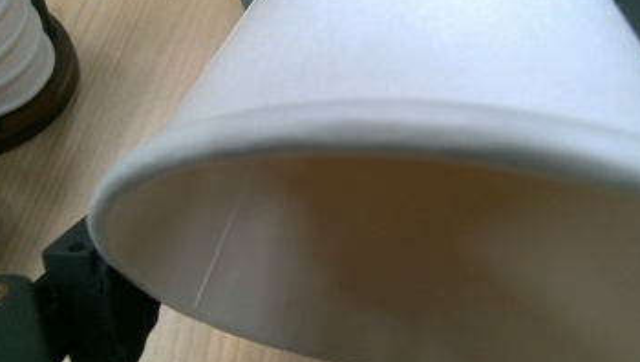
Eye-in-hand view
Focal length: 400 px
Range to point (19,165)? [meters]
0.192 meters from the camera.
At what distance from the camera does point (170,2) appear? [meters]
Roughly 0.261 meters from the viewpoint.
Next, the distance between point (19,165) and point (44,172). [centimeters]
That's roughly 1.2 centimeters.
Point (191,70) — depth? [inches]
Roughly 9.4 inches.
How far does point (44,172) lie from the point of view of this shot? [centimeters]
It's about 19.3 centimeters away.
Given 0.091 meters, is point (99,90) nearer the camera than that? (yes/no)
no
